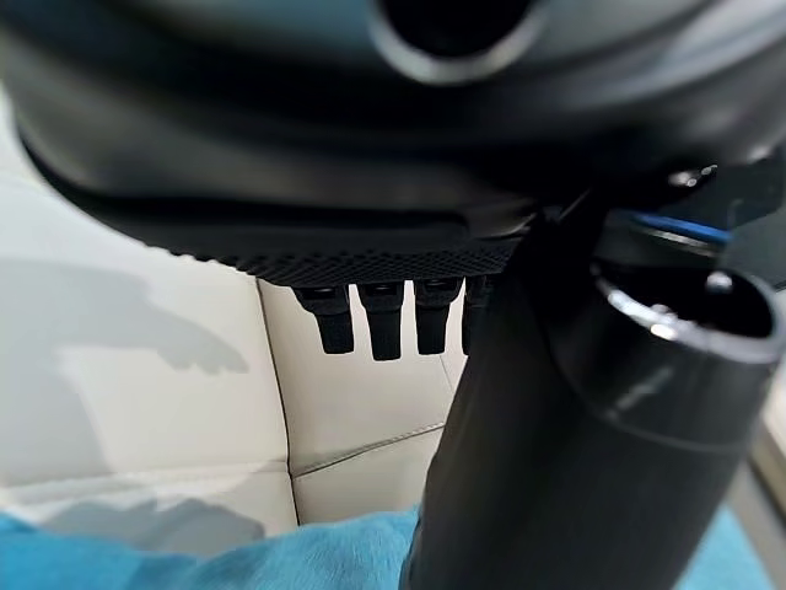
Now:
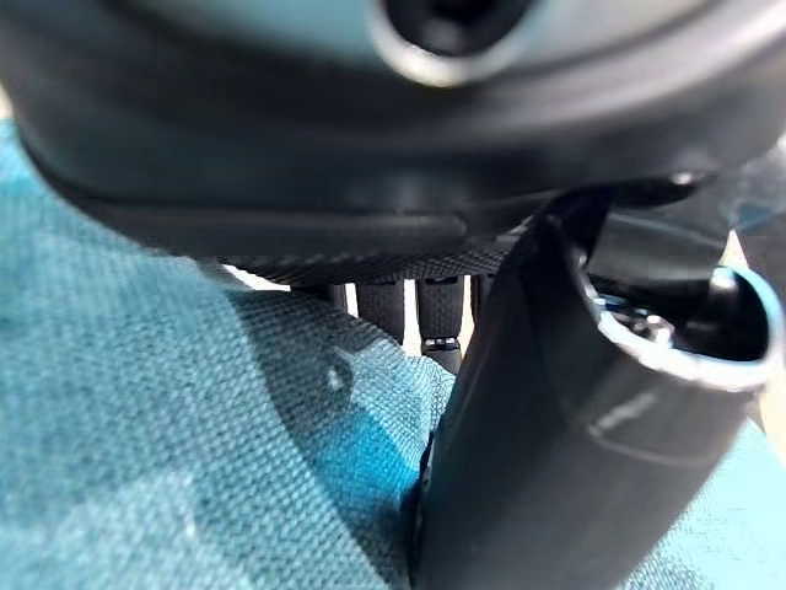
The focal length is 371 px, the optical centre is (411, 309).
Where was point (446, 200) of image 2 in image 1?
on the gripper
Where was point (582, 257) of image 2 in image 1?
moved
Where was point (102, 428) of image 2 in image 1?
out of view
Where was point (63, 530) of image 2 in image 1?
out of view
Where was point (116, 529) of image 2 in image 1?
out of view
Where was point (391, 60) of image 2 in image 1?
moved
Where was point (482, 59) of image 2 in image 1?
moved
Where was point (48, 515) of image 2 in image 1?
out of view
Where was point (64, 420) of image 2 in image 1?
out of view
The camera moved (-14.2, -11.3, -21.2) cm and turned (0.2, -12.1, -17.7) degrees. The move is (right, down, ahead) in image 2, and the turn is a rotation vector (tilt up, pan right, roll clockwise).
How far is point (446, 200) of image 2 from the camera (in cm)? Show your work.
In image 1: it moves with the camera, so can't triangulate
Estimated depth ≈ 6.1 cm
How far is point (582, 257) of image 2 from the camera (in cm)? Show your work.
In image 1: it moved, so can't triangulate
Estimated depth ≈ 6.2 cm
